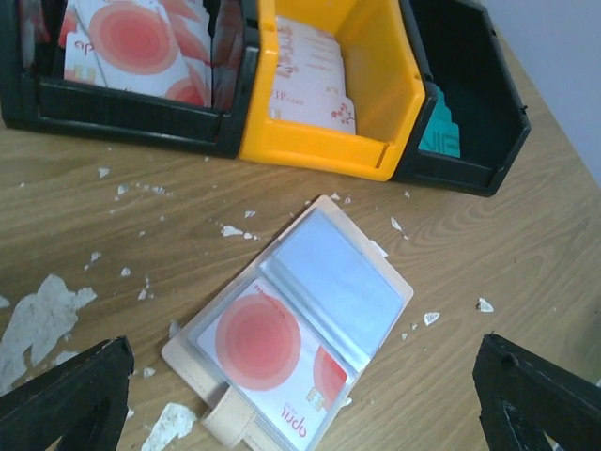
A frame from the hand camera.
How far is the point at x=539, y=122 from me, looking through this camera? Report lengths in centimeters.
approximately 49.5 centimeters
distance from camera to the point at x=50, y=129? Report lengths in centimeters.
approximately 19.7 centimeters
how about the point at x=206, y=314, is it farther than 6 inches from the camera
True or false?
true
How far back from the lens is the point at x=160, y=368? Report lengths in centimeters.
approximately 19.6 centimeters
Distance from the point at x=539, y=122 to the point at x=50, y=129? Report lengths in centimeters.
approximately 55.6 centimeters
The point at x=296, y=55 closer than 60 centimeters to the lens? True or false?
true
